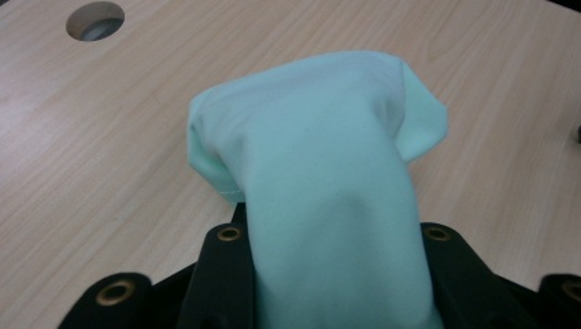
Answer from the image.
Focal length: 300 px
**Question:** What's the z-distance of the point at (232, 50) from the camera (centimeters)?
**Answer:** around 24.7 centimeters

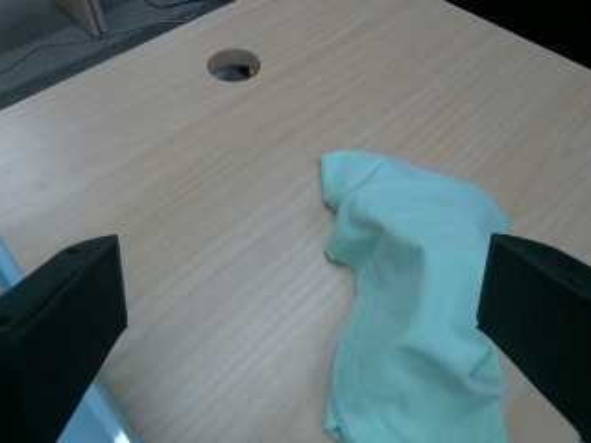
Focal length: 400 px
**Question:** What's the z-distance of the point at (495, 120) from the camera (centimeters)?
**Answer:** around 35.3 centimeters

